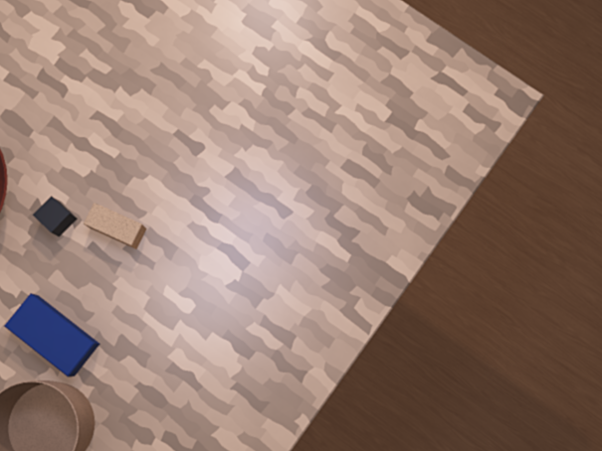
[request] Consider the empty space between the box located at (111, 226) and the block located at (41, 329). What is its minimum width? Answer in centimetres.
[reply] 9.6
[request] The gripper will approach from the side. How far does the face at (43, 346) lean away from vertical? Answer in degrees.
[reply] 90
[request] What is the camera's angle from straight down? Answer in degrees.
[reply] 11
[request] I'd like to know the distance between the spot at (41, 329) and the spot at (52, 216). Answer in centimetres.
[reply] 12.8
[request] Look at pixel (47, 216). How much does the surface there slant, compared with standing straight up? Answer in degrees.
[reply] 90
